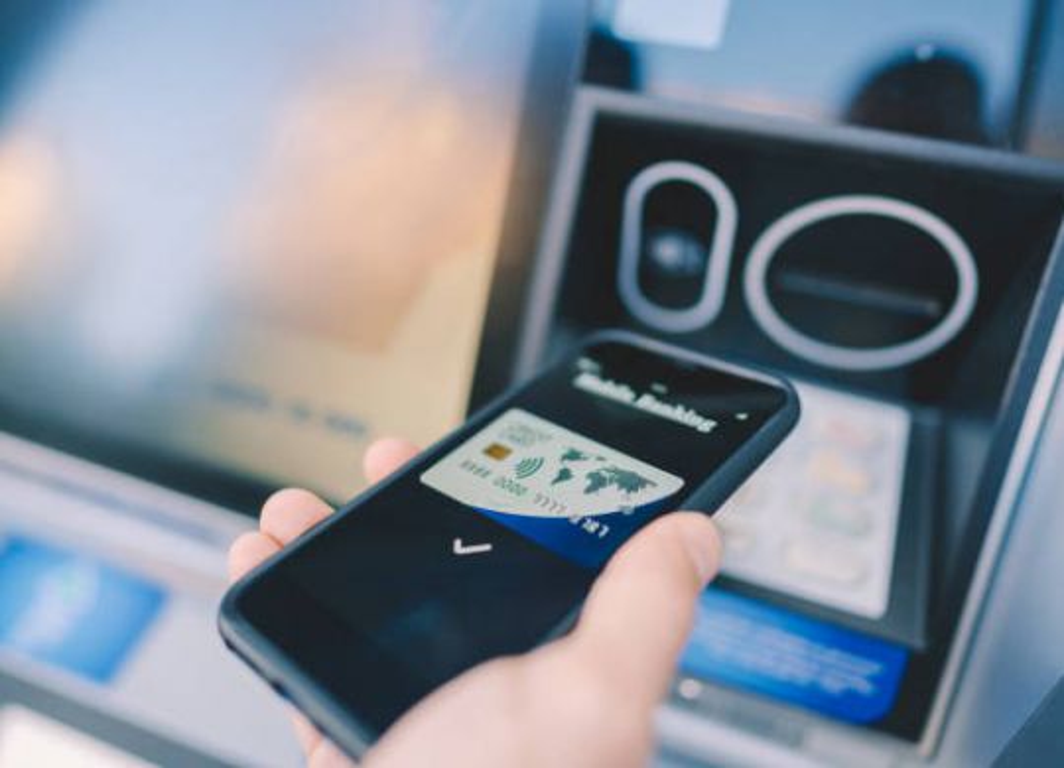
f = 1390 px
Please work out how wide the black smartphone at (499, 530) is. -> Around 2.3 in.
Along the viewing direction, how far away is the phone case? -> Around 10.5 in.
Along the viewing direction, how far away is the black smartphone at (499, 530)? -> Around 12.0 in.
